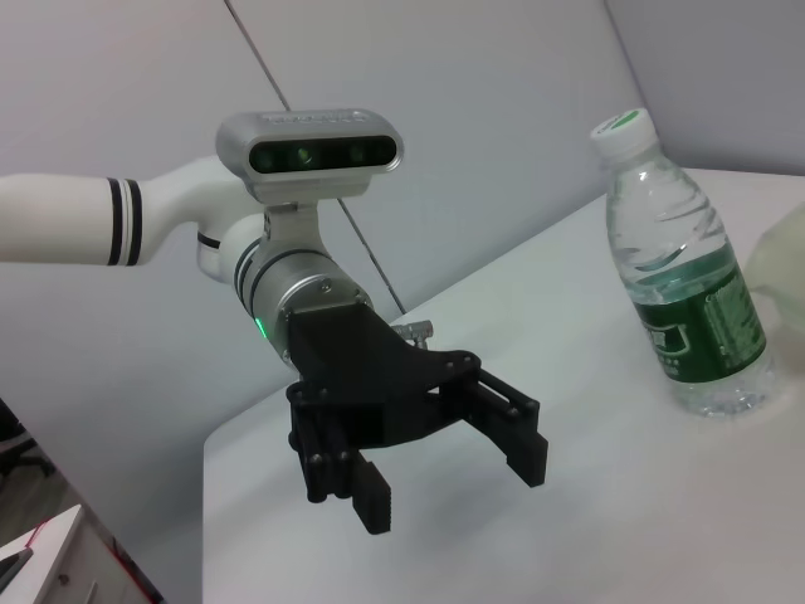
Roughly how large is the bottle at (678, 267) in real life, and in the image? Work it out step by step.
Real span ≈ 18.3 cm
Edges: (617, 115), (736, 413)
Span in the image = √((736 - 617)² + (413 - 115)²) = 321 px
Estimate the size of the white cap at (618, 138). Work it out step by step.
Real span ≈ 3.0 cm
Edges: (598, 149), (652, 122)
Span in the image = √((652 - 598)² + (149 - 122)²) = 60 px
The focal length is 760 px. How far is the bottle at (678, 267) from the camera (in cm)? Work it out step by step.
Depth = focal length × real span / span in the image = 760 × 18.3 / 321 = 43.3 cm
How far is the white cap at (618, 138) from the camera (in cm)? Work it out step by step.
Depth = focal length × real span / span in the image = 760 × 3.0 / 60 = 38.0 cm
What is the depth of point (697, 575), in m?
0.356
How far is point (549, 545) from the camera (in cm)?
42.2
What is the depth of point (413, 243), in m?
0.870
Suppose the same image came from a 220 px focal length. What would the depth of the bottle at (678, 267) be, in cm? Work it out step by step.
Depth = focal length × real span / span in the image = 220 × 18.3 / 321 = 12.5 cm
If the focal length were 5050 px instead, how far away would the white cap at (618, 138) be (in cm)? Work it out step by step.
Depth = focal length × real span / span in the image = 5050 × 3.0 / 60 = 252.5 cm
